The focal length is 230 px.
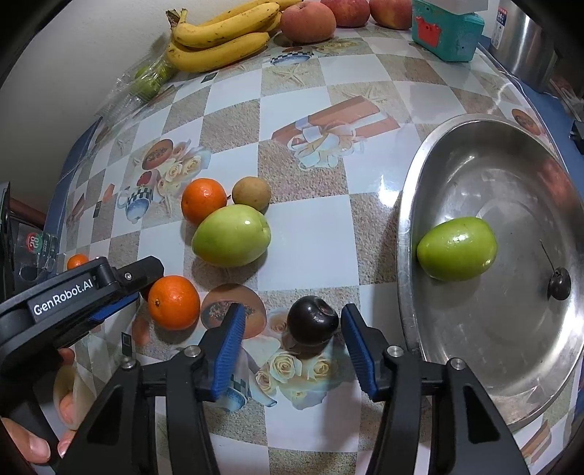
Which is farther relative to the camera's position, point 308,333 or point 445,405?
point 308,333

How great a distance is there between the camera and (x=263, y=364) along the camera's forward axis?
0.138 m

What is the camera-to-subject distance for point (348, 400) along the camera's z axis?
120mm

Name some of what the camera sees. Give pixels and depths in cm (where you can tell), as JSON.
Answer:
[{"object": "teal box", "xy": [447, 31]}, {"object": "table", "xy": [310, 255], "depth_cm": 14.6}, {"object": "shiny metal pot", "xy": [529, 44]}]

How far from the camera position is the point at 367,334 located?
86 millimetres

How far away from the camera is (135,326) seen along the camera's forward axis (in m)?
0.172

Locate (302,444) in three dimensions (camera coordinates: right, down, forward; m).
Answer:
(0.009, 0.139, 0.117)

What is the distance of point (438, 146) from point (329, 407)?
0.604 ft

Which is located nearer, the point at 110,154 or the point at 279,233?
the point at 279,233

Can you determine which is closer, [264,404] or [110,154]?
[264,404]

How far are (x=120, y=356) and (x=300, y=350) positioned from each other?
0.200 m

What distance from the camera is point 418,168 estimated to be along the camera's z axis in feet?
0.352

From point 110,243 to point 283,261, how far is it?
220 millimetres

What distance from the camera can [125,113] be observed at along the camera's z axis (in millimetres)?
286

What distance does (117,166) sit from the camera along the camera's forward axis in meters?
0.237

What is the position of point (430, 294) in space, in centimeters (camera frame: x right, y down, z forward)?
(8.7, 2.7, 11.8)

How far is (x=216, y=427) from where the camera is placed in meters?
0.134

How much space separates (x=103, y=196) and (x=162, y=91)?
0.197 metres
